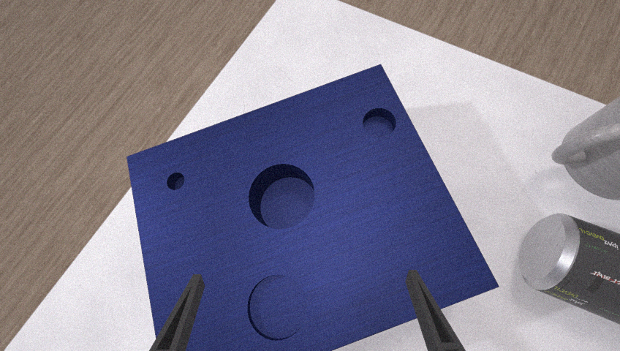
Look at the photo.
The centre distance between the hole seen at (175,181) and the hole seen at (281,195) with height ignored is 7.0 centimeters.
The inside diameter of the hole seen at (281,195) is 4.1 centimeters.
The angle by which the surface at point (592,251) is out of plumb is 88°.
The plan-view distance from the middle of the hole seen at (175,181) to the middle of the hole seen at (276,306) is 10.1 centimeters.
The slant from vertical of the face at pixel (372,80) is 90°.
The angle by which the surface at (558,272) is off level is 57°.
